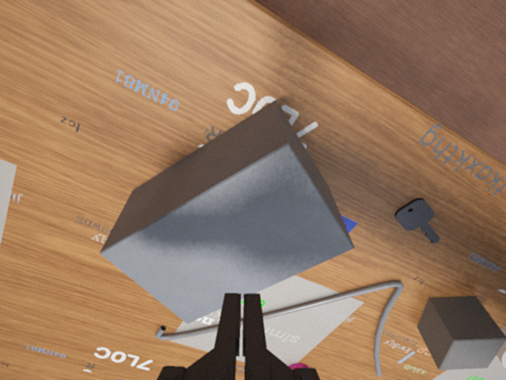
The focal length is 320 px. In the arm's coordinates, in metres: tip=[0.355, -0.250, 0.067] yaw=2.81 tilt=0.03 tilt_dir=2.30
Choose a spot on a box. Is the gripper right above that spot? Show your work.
Box: at (228, 219)
Where the gripper would land: (242, 230)
Error right in the image: about -0.008 m
Error up in the image: about 0.008 m
Image right, in the arm's axes = (cos(yaw), sin(yaw)) = (cos(2.81), sin(2.81)) = (-0.946, 0.326)
Image up, in the arm's axes = (-sin(yaw), cos(yaw)) = (-0.326, -0.946)
Move = error right * image right + error up * image up = -0.008 * (-0.946, 0.326) + 0.008 * (-0.326, -0.946) = (0.005, -0.010) m
Goal = tip + move = (0.355, -0.250) + (0.005, -0.010) = (0.360, -0.260) m
Length of the move = sqrt(0.005^2 + (-0.010)^2) = 0.011 m
Lined up (within 0.02 m)? 0.011 < 0.02, so yes
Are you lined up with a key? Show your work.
Key: at (417, 218)
Where the gripper would land: (242, 230)
Error right in the image: about 0.141 m
Error up in the image: about -0.042 m, after correcting for the viewing angle (in raw pixels, the point is above the landing spot)
Image right, in the arm's axes = (cos(yaw), sin(yaw)) = (cos(2.81), sin(2.81)) = (-0.946, 0.326)
Image up, in the arm's axes = (-sin(yaw), cos(yaw)) = (-0.326, -0.946)
Move = error right * image right + error up * image up = 0.141 * (-0.946, 0.326) + (-0.042) * (-0.326, -0.946) = (-0.120, 0.086) m
Goal = tip + move = (0.355, -0.250) + (-0.120, 0.086) = (0.235, -0.164) m
Length of the move = sqrt((-0.120)^2 + 0.086^2) = 0.148 m
Lined up (within 0.02 m)? 0.148 >= 0.02, so no
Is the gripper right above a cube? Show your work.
Cube: at (459, 332)
Where the gripper would land: (242, 230)
Error right in the image: about 0.191 m
Error up in the image: about -0.141 m
Image right, in the arm's axes = (cos(yaw), sin(yaw)) = (cos(2.81), sin(2.81)) = (-0.946, 0.326)
Image up, in the arm's axes = (-sin(yaw), cos(yaw)) = (-0.326, -0.946)
Move = error right * image right + error up * image up = 0.191 * (-0.946, 0.326) + (-0.141) * (-0.326, -0.946) = (-0.135, 0.196) m
Goal = tip + move = (0.355, -0.250) + (-0.135, 0.196) = (0.220, -0.054) m
Length of the move = sqrt((-0.135)^2 + 0.196^2) = 0.238 m
Lined up (within 0.02 m)? 0.238 >= 0.02, so no
